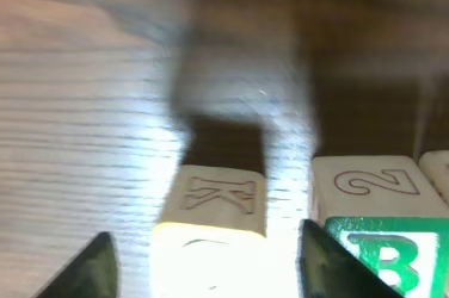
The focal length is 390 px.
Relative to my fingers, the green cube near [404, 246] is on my right.
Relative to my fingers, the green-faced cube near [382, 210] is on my right.
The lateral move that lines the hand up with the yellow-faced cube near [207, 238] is 0.003m right.
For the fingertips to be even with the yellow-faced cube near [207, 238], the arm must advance 0.006m.
